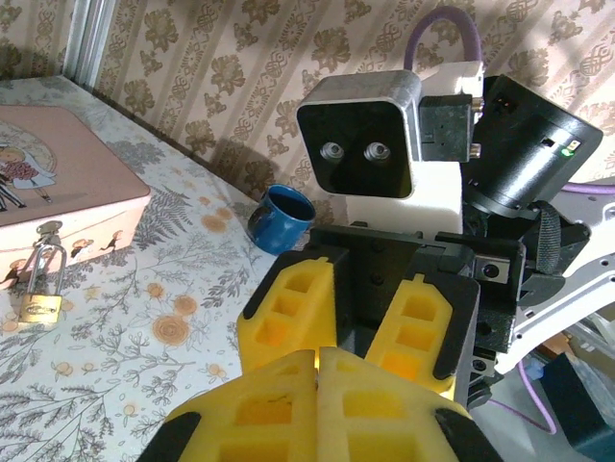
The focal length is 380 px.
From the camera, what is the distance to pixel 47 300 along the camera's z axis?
0.342 metres

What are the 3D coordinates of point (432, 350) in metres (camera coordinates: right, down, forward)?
(0.036, 0.035, 0.110)

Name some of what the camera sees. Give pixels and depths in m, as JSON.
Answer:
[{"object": "pink tin", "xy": [58, 184], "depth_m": 0.368}]

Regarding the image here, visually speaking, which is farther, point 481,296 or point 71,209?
point 71,209

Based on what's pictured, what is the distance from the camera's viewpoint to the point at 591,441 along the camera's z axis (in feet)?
2.069

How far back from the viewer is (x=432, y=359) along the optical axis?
0.354 ft

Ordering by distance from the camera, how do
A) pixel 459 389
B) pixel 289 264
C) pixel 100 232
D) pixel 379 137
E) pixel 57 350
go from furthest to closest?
pixel 100 232
pixel 57 350
pixel 289 264
pixel 379 137
pixel 459 389

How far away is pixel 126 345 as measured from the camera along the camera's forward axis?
375 mm

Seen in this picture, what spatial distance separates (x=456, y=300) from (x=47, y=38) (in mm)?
793

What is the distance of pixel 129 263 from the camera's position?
45.2cm

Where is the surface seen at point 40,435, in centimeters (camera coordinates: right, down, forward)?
(-20.8, 15.7, 28.6)

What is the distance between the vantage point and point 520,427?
0.622 meters

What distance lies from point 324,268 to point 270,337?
0.034 meters

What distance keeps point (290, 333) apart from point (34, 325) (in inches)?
13.12

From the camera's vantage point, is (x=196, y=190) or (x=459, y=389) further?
(x=196, y=190)

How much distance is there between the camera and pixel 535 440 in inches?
24.36

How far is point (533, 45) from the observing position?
1.846 ft

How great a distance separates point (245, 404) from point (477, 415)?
639 millimetres
